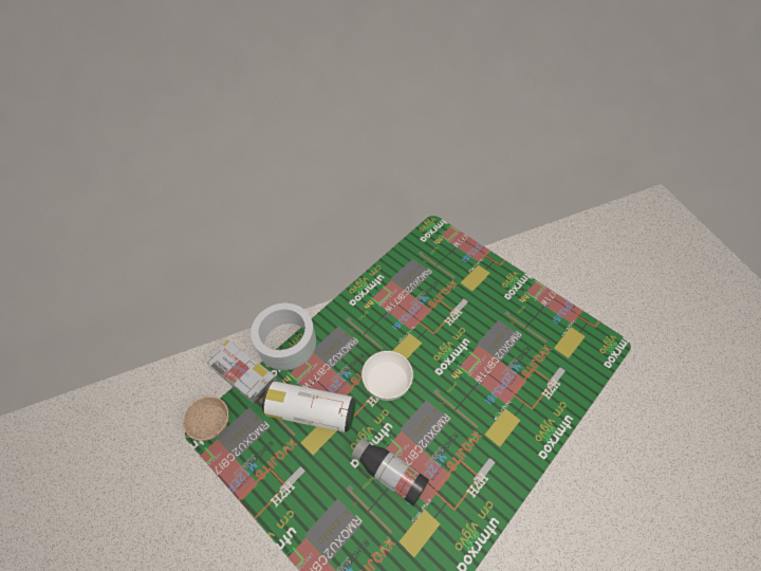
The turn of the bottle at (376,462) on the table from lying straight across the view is 35 deg.
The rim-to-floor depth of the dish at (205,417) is 0.7 in.
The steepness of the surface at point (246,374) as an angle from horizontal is 0 deg.
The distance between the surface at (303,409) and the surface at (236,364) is 5.9 in.
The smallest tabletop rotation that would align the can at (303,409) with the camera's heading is 78 deg.
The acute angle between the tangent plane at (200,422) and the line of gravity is 90 deg.
